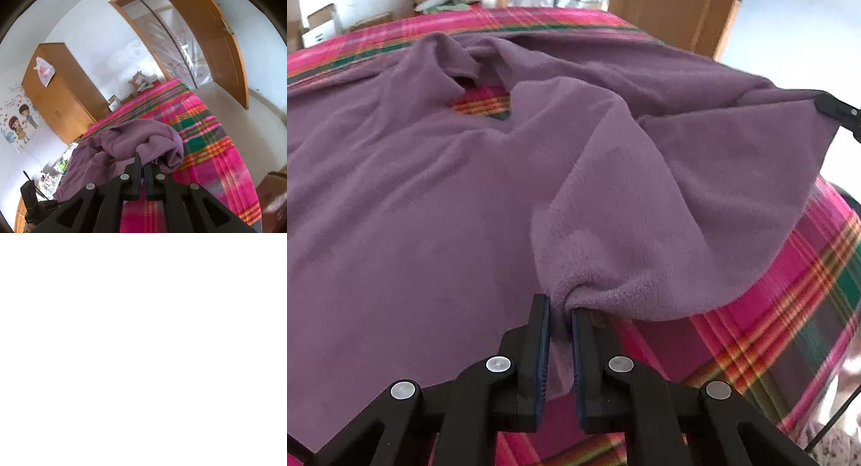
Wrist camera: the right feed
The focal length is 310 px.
distance from camera to the pink plaid bedspread at x=813, y=305? Tell me briefly.
Maybe 19.4 centimetres.

distance from camera to point x=468, y=403? Tell me briefly.
Maybe 6.2 centimetres.

distance from camera to point x=656, y=202? Tell me briefly.
Maybe 14.1 centimetres.

distance from camera to point x=408, y=78? Tell me briefly.
Maybe 22.3 centimetres.

distance from camera to point x=691, y=67? Tell me briefly.
Maybe 27.7 centimetres.

distance from camera to point x=431, y=74? Tell me briefly.
Maybe 23.0 centimetres.

Give me the range from the camera to point x=421, y=187. Tell me briefly.
Maybe 18.9 centimetres.

What is the distance between point x=408, y=78 and the pink plaid bedspread at x=813, y=305, measured point to point? Tell me briefly.
It comes to 39.4 centimetres.

